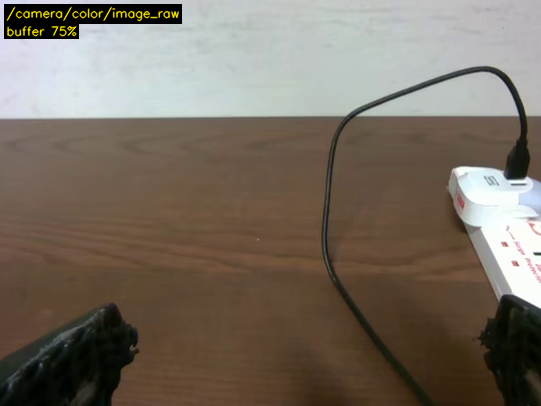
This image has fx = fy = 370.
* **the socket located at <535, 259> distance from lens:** 268 millimetres
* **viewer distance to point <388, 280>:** 299 millimetres
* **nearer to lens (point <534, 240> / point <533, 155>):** Point <534, 240>
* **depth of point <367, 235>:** 348 millimetres
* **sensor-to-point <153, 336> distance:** 281 millimetres
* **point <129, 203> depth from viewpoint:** 438 millimetres
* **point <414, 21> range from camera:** 497 millimetres
